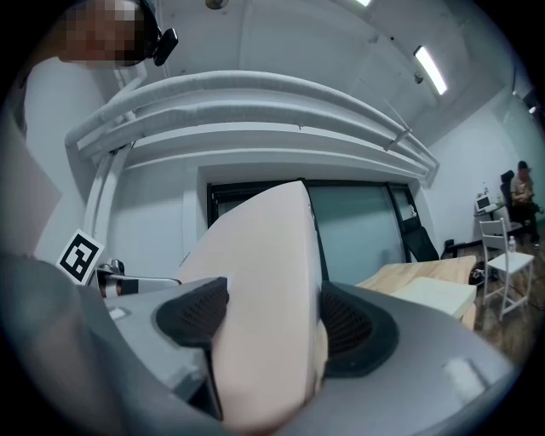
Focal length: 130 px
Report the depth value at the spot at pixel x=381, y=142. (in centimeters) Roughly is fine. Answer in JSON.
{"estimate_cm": 112}
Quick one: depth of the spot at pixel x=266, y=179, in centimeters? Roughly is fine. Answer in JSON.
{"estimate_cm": 123}
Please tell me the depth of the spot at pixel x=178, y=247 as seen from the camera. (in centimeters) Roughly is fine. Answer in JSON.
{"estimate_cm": 69}
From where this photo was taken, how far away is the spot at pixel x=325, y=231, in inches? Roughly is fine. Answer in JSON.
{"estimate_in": 51}
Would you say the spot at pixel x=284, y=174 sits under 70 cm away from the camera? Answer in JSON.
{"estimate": false}
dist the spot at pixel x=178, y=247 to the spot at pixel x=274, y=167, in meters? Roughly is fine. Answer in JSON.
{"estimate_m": 0.94}
